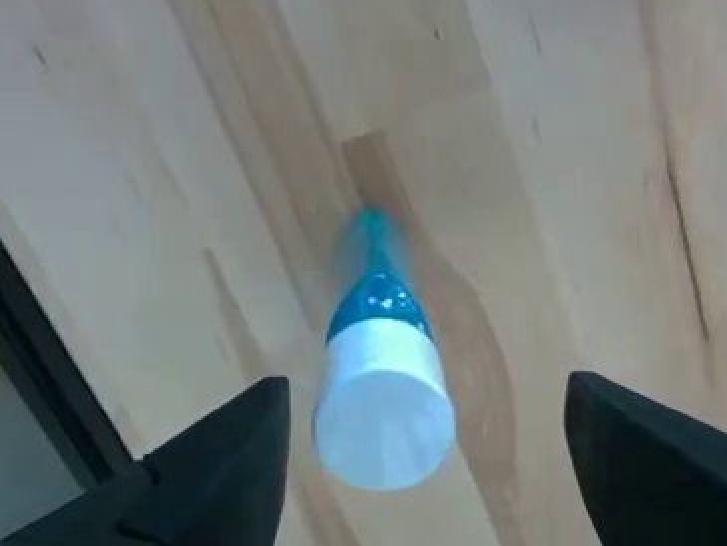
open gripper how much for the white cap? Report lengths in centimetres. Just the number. 2.1
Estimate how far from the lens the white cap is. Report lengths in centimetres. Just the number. 10.1
